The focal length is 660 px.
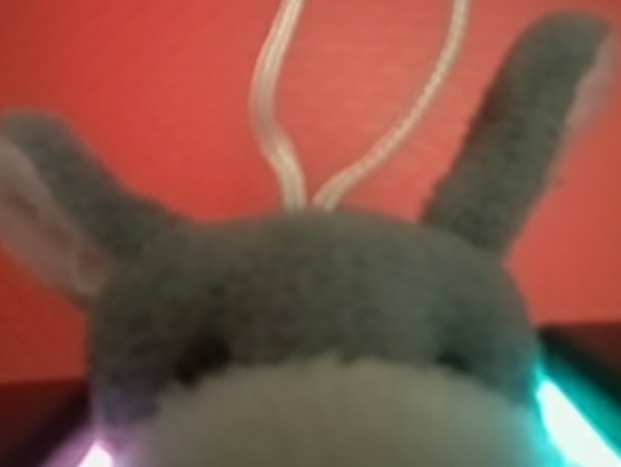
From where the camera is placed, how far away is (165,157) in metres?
0.198

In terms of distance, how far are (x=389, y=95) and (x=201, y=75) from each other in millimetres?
57

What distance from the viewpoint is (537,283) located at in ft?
0.672

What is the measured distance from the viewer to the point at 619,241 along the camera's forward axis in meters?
0.202

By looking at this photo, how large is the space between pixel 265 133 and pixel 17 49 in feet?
0.259

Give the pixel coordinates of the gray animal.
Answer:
(319, 369)

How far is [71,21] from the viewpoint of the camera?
0.629 feet

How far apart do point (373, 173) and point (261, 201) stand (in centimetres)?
3.5

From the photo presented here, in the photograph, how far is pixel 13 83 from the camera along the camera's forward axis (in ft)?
0.639

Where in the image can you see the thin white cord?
(361,9)

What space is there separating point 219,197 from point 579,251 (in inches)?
4.41

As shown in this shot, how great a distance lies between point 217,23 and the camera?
0.630 feet

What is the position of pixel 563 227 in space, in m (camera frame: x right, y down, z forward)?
(0.078, -0.001, 0.202)

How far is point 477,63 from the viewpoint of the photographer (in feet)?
0.636

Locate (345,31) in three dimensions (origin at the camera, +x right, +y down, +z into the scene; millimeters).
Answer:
(10, -60, 193)

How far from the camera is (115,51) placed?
19.3cm
